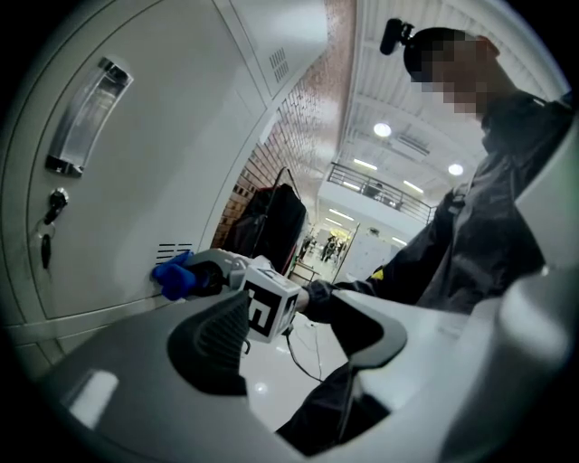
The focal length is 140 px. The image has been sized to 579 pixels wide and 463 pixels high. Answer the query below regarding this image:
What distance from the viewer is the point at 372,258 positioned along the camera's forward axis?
3.599 meters

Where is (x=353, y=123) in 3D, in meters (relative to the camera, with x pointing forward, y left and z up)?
(3.886, -2.200, 3.726)

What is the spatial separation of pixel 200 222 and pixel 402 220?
571.4cm

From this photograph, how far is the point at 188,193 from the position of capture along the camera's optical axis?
0.174 metres

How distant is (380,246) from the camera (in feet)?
11.980

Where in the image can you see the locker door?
[137, 200]

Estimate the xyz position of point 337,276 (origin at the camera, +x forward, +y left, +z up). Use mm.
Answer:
(3597, -1311, -1341)

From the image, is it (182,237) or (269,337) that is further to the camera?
(182,237)

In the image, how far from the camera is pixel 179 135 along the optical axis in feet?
0.401

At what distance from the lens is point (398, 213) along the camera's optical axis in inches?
165.21

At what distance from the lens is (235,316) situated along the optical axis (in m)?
0.085

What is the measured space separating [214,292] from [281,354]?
1.319m

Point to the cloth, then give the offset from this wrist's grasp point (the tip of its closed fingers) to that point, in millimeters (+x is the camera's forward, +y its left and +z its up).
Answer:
[174,276], offset (51, 182, -18)

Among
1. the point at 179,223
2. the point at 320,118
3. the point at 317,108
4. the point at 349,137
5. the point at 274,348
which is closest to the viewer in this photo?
the point at 179,223

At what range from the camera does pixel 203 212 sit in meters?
0.215

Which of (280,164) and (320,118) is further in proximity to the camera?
(320,118)

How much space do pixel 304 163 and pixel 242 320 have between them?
230.6cm

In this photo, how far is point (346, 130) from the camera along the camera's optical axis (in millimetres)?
4207

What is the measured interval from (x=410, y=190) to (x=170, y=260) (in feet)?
22.641
